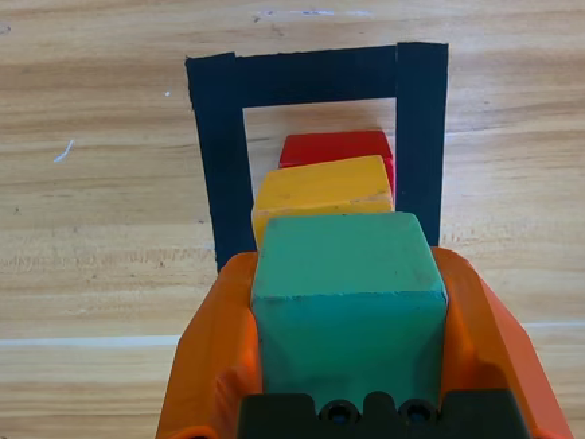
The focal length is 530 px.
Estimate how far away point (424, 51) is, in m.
0.205
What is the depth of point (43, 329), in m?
0.266
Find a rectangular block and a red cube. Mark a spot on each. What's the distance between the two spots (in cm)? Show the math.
Rectangular block: pixel (346, 186), depth ~ 15.2 cm
Red cube: pixel (304, 148), depth ~ 20.6 cm
Offset in the image plane ~ 2.4 cm
Depth offset = 20.6 - 15.2 = 5.4 cm
Straight-line distance = sqrt(offset in the image plane**2 + depth offset**2) = sqrt(2.4**2 + 5.4**2) = 5.9 cm
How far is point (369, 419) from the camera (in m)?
0.077
